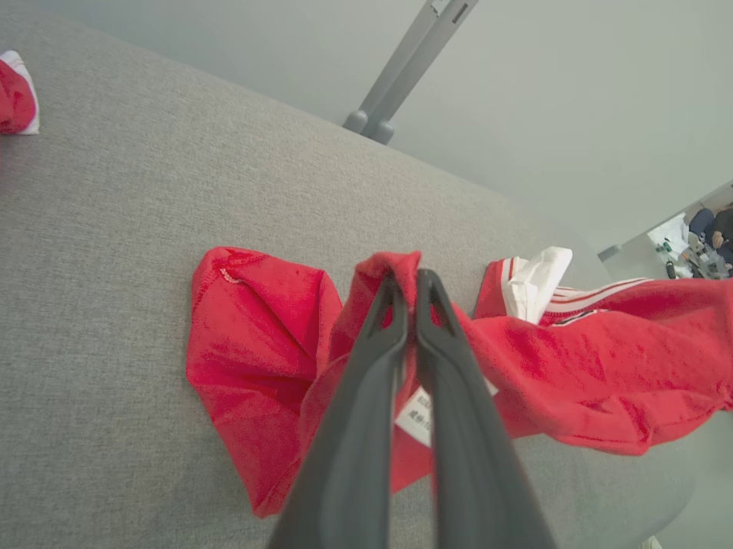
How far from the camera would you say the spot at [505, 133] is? about 83.4 cm
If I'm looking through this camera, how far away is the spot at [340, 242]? about 34.5 cm
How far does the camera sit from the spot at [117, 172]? about 27.2 cm
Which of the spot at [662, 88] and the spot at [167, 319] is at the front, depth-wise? the spot at [167, 319]
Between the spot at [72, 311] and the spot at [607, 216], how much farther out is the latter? about 92.7 cm
